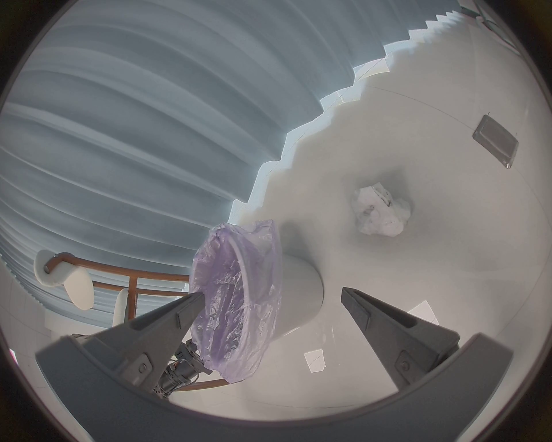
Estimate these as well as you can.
Depth to the spot at (291, 91), please. roughly 14.8 in
I need to know which is nearer the camera, the spot at (260, 300) or the spot at (210, 256). the spot at (260, 300)
How much distance separates the camera from the spot at (151, 180)? roughly 17.3 in
In this picture, how far from the camera is the spot at (282, 155)? roughly 22.3 in
